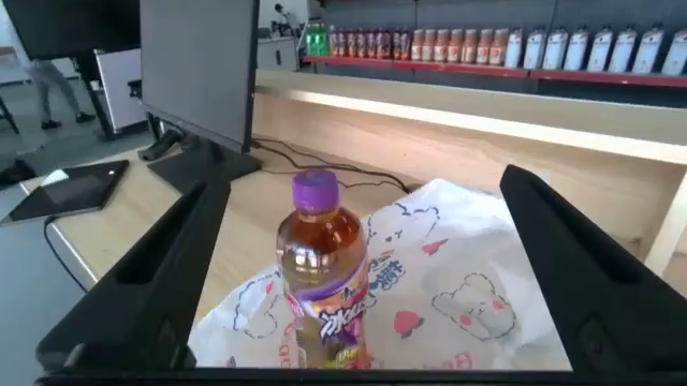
1. the depth at the bag at (462, 290)?
a. 0.19 m b. 0.65 m c. 0.35 m d. 0.10 m
c
2. How much farther into the scene does pixel (608, 72) lie than the bottle at (321, 272)?
a. 0.61 m b. 2.49 m c. 1.23 m
c
3. What is the depth value of pixel (525, 26)?
a. 8.64 m b. 3.93 m c. 1.79 m
c
4. What is the Euclidean distance between the bag at (462, 290) and the bottle at (321, 272)?
a. 0.04 m b. 0.19 m c. 0.12 m d. 0.07 m
b
5. Give me the depth of pixel (574, 43).
a. 1.52 m b. 3.09 m c. 0.75 m
a
6. What's the straight distance from pixel (595, 69) over to pixel (525, 26)?
a. 0.10 m b. 0.05 m c. 0.46 m d. 0.22 m
c
7. Measure the straight-line distance from pixel (574, 43) to pixel (224, 288).
a. 0.85 m b. 1.77 m c. 7.78 m d. 3.71 m
b
